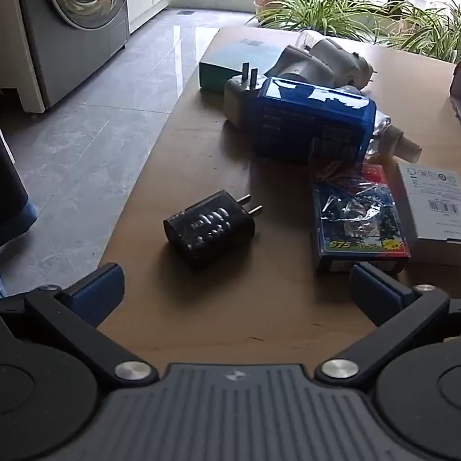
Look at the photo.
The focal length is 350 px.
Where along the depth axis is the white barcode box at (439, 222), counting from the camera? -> The range from the camera to the white barcode box at (439, 222) is 20 cm.
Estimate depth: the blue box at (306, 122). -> The distance between the lens and the blue box at (306, 122) is 25 cm.
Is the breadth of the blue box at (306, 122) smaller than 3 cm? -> No.
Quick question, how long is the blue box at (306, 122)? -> Measured end to end, the blue box at (306, 122) is approximately 9 cm.
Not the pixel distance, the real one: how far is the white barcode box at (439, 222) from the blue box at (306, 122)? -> A straight line from the white barcode box at (439, 222) to the blue box at (306, 122) would be 12 cm long.
